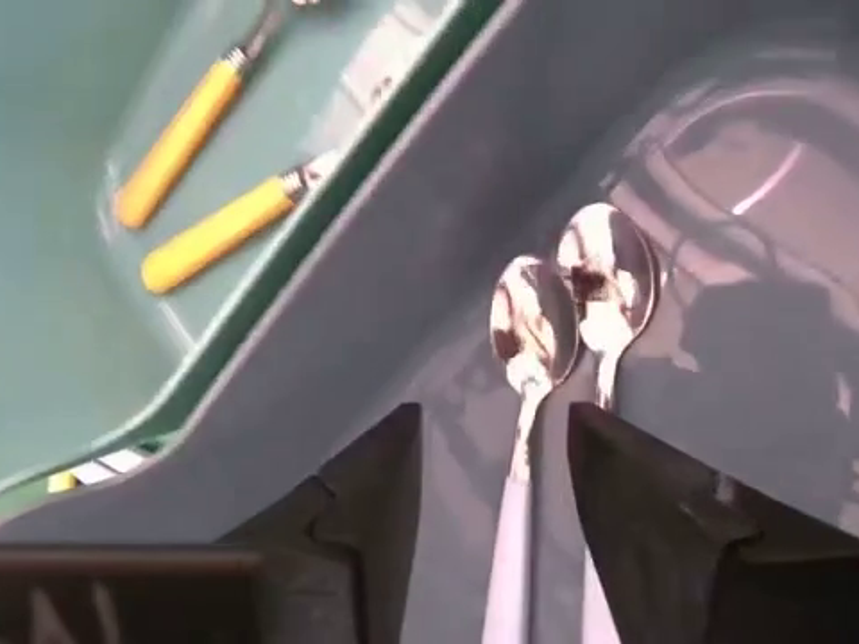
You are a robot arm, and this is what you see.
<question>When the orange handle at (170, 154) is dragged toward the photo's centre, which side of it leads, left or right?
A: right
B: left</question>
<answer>A</answer>
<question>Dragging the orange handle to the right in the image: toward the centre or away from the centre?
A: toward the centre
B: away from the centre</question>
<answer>A</answer>
